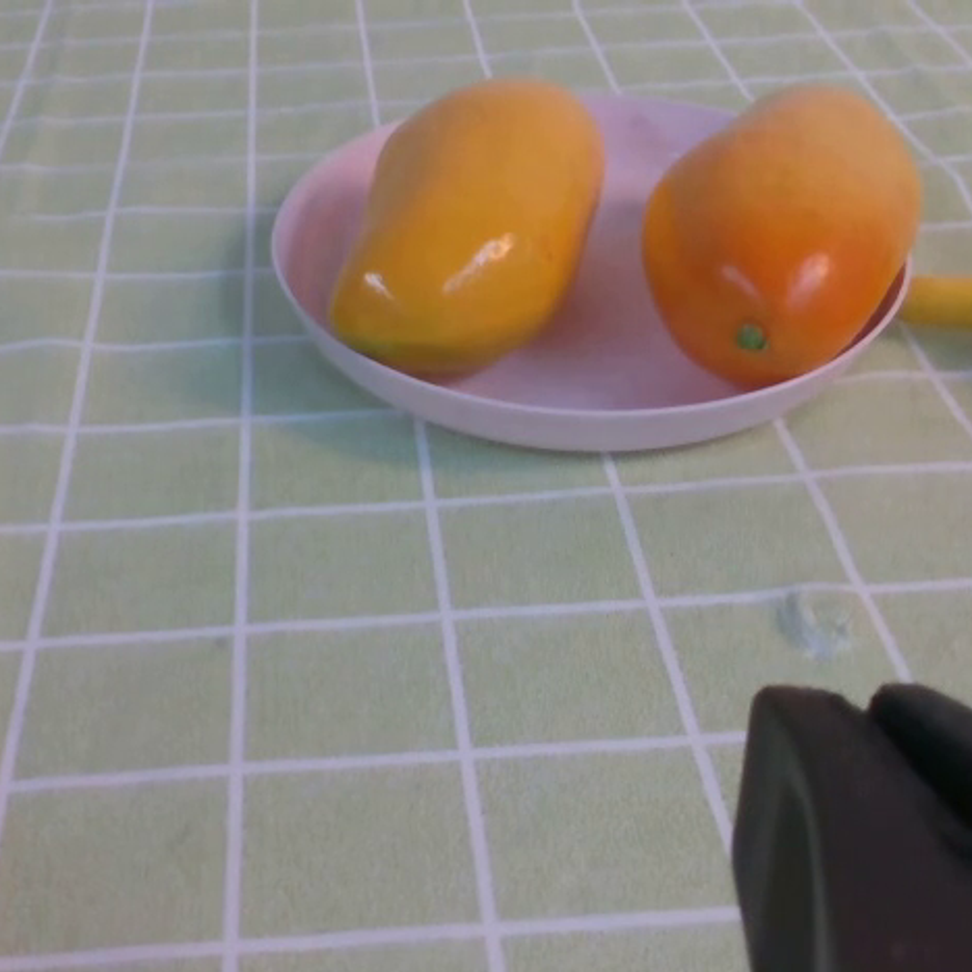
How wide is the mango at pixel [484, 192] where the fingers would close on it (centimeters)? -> 6.3 centimeters
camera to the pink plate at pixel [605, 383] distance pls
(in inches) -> 14.0 inches
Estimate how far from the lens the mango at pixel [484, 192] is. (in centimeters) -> 33.5 centimeters
